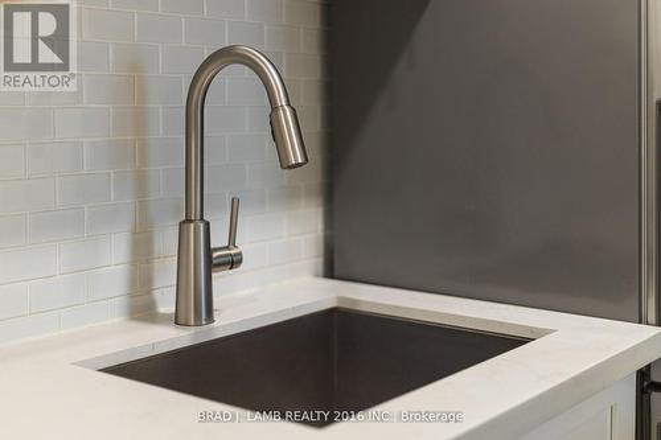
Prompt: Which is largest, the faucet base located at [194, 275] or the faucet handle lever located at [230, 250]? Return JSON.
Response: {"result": "faucet base"}

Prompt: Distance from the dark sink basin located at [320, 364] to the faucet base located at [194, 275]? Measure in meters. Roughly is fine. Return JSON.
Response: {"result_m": 0.3}

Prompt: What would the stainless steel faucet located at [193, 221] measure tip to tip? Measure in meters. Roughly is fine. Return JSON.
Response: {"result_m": 0.4}

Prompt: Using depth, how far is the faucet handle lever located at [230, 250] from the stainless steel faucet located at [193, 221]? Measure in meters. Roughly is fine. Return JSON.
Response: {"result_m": 0.1}

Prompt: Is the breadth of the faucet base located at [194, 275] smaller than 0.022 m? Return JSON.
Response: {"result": false}

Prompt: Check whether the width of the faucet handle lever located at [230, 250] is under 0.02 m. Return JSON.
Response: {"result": false}

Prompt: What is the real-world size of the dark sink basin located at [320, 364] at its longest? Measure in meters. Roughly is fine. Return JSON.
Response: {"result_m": 0.6}

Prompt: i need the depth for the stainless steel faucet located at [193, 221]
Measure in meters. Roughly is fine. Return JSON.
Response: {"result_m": 1.9}

